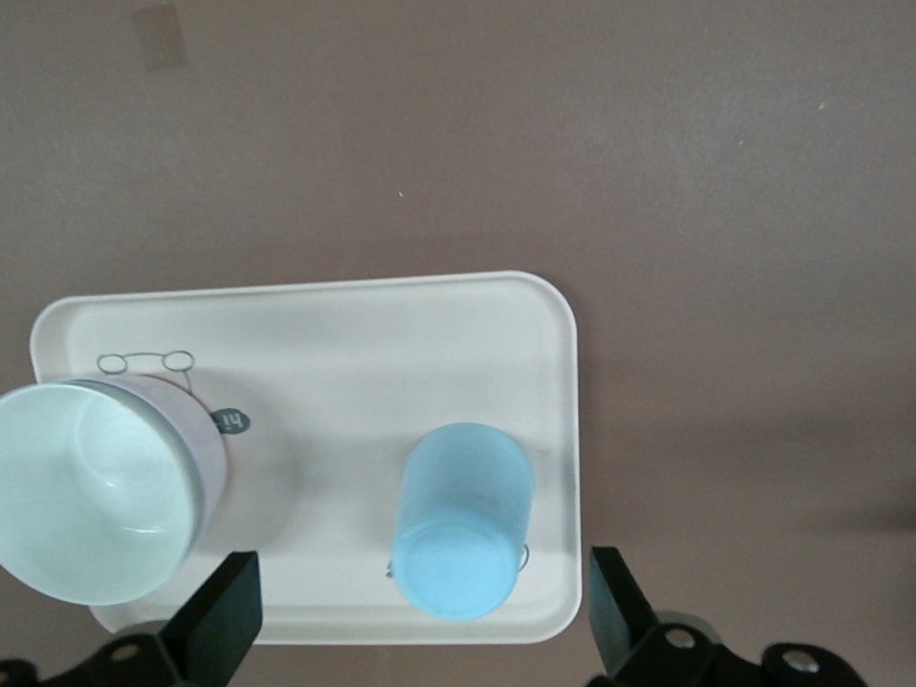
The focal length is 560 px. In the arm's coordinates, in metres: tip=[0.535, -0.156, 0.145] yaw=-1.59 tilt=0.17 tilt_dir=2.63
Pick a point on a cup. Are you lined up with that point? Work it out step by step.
Cup: pixel (461, 524)
Going straight down, the gripper lands at: (465, 398)
Gap right in the picture ≈ 0.004 m
Gap up in the picture ≈ -0.025 m
Picture right, in the arm's axes = (cos(yaw), sin(yaw)) = (cos(-1.59), sin(-1.59)) = (-0.019, -1.000)
Picture up, in the arm's axes = (-sin(yaw), cos(yaw)) = (1.000, -0.019)
Move = gap right × picture right + gap up × picture up = 0.004 × (-0.019, -1.000) + (-0.025) × (1.000, -0.019) = (-0.025, -0.004) m
New position = tip + move = (0.535, -0.156) + (-0.025, -0.004) = (0.510, -0.160) m
Length of the move = √((-0.025)² + (-0.004)²) = 0.025 m
Lined up (within 0.02 m)? 0.025 ≥ 0.02, so no
